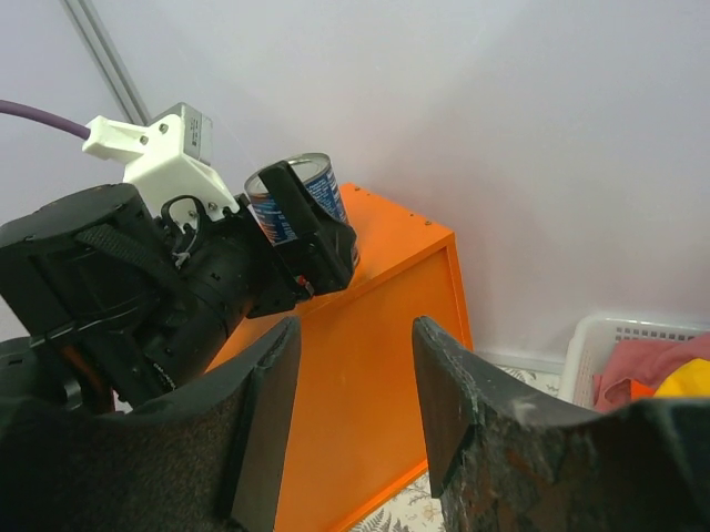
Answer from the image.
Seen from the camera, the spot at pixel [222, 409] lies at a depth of 2.8 inches.
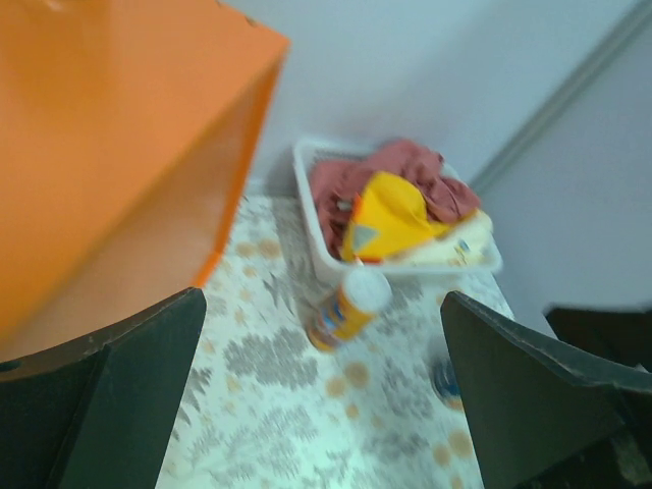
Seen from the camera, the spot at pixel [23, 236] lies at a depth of 6.6 inches.
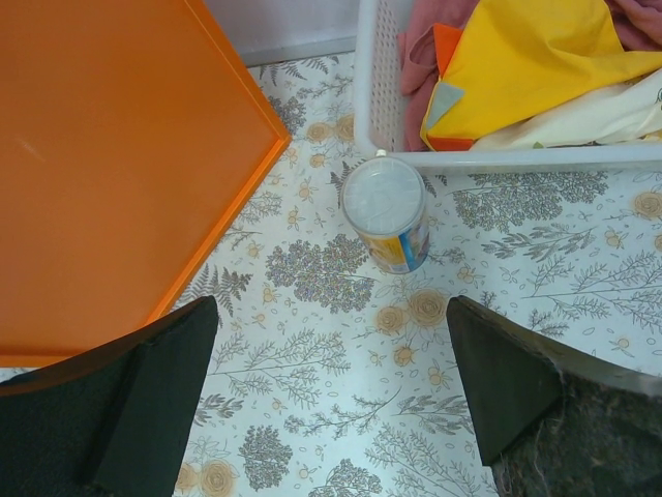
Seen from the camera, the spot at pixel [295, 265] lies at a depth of 18.4 inches.
